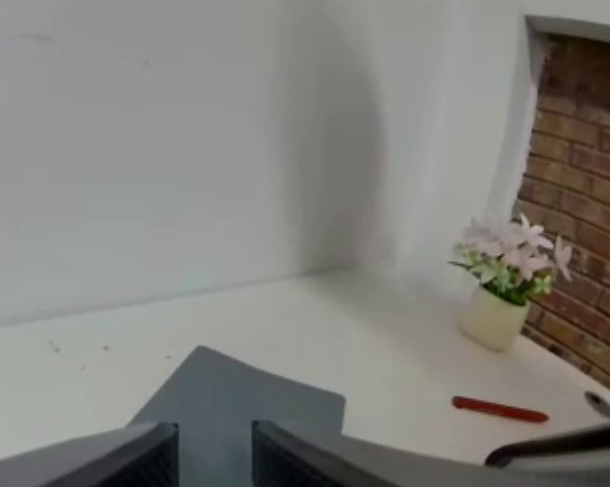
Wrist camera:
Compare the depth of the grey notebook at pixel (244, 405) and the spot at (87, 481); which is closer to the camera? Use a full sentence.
Comparing how far the grey notebook at pixel (244, 405) and the spot at (87, 481) are from the camera, the nearer is the spot at (87, 481).
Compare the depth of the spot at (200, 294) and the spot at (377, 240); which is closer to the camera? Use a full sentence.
Comparing how far the spot at (200, 294) and the spot at (377, 240) are from the camera, the nearer is the spot at (200, 294).
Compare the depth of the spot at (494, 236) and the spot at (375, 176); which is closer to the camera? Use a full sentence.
Comparing how far the spot at (494, 236) and the spot at (375, 176) are from the camera, the nearer is the spot at (494, 236).
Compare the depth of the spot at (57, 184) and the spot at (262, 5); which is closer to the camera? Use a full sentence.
Comparing how far the spot at (57, 184) and the spot at (262, 5) are from the camera, the nearer is the spot at (57, 184).
